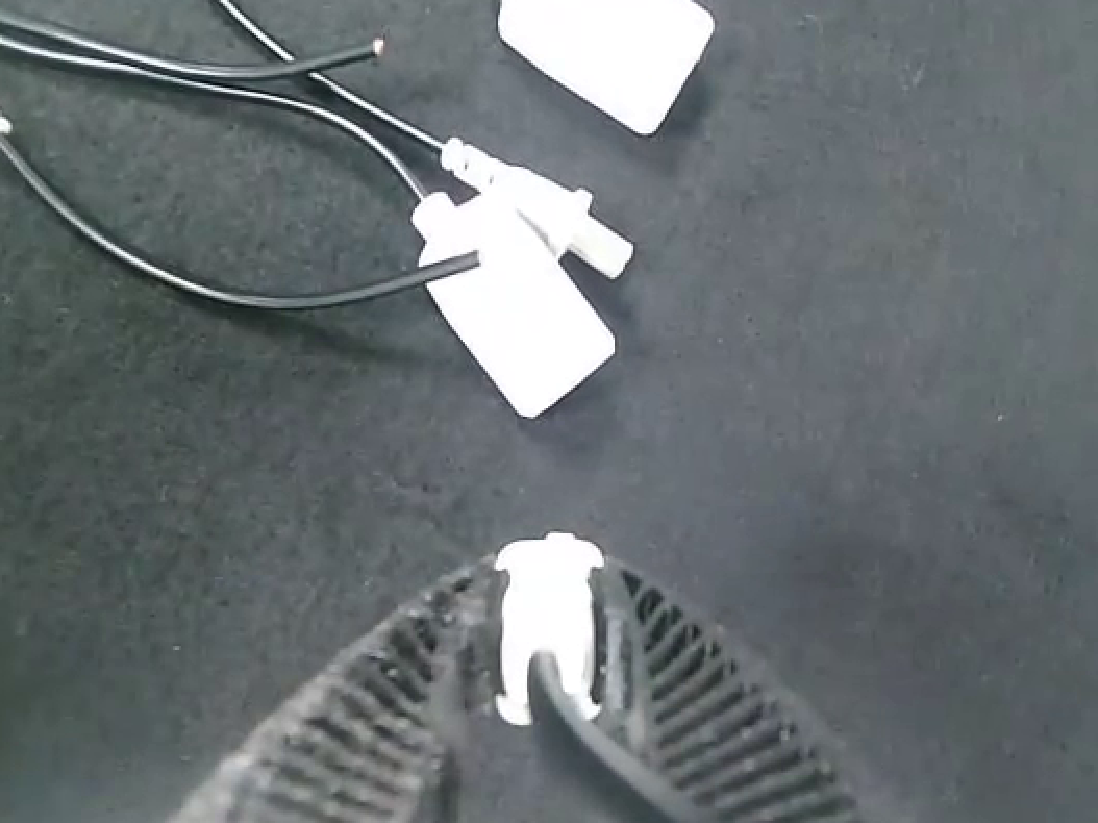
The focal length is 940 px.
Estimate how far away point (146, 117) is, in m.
0.227
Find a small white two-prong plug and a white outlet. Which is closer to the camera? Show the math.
Small white two-prong plug: at (549, 580), depth: about 12.5 cm
White outlet: at (521, 332), depth: about 22.4 cm
Depths: 12.5 < 22.4
Answer: small white two-prong plug
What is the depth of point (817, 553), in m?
0.261
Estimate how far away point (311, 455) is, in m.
0.232
